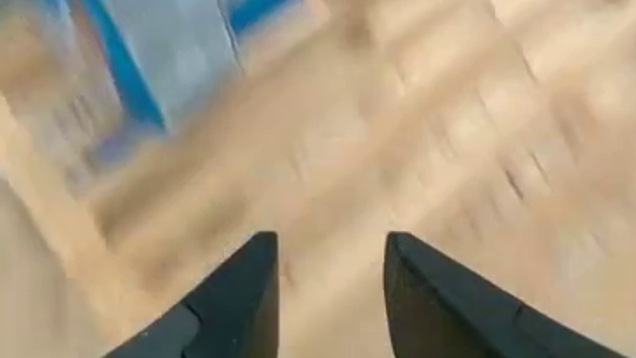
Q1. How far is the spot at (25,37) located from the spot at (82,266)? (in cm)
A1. Approximately 12.4 cm.

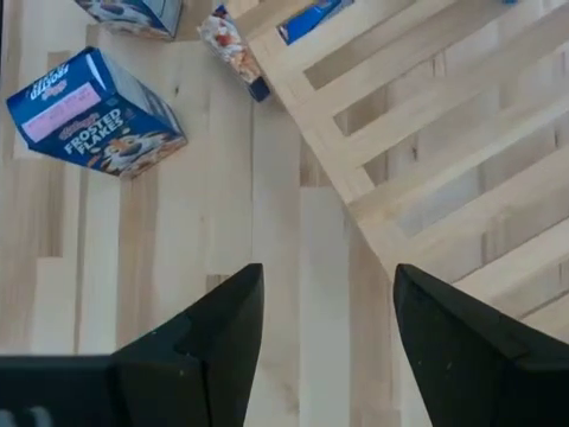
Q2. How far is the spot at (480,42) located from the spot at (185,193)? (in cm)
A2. Approximately 29.7 cm.

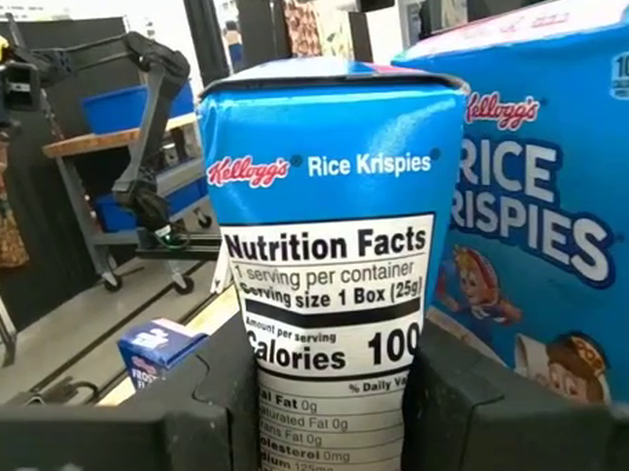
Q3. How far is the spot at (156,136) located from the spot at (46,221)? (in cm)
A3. Approximately 196.9 cm.

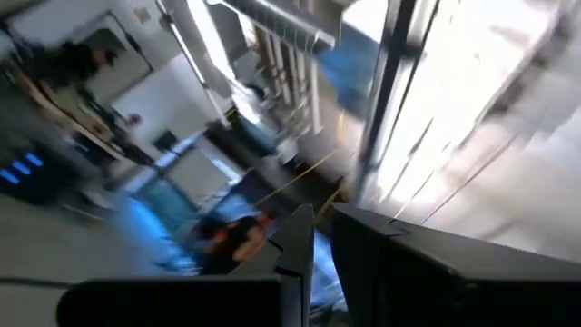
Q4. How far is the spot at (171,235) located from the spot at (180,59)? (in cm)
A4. Approximately 265.5 cm.

